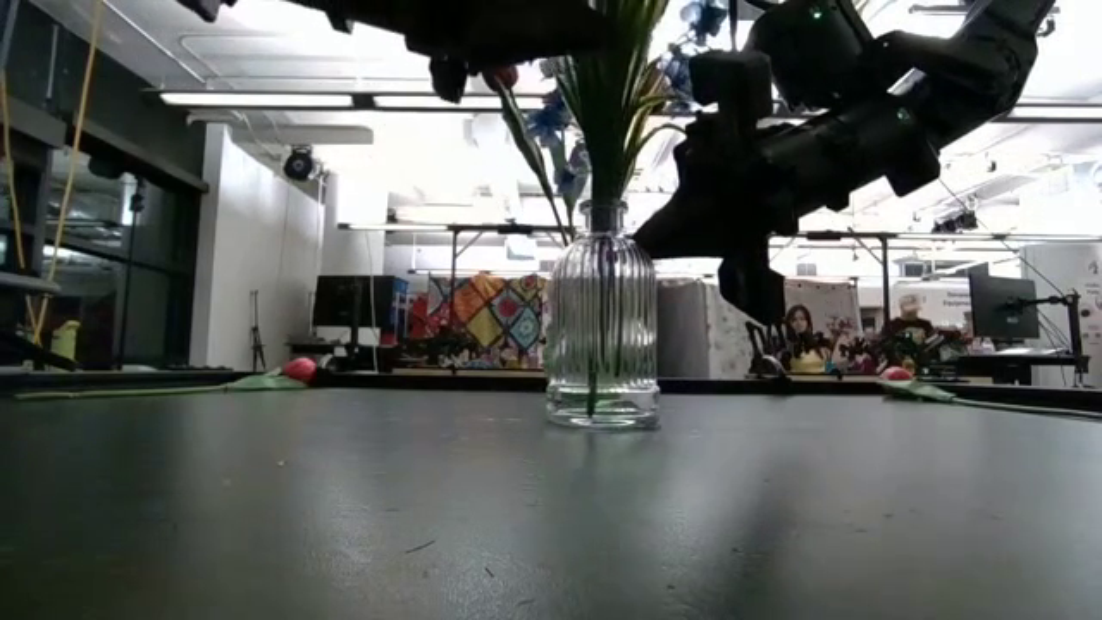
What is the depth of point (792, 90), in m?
0.38
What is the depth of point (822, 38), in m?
0.36
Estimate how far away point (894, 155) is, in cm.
36.2
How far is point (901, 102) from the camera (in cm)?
36.1
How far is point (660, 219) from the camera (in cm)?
35.1
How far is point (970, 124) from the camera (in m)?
0.36
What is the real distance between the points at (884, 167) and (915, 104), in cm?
5.6
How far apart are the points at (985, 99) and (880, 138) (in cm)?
6.9
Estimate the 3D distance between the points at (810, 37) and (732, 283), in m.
0.17
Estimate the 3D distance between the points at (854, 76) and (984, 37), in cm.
7.8
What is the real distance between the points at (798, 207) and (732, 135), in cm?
6.2
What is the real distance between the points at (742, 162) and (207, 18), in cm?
30.1
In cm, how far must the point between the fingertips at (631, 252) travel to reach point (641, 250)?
0.8
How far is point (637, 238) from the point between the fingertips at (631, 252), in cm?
0.9
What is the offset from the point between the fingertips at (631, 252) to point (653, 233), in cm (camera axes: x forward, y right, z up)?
-0.6, 1.3, 1.1
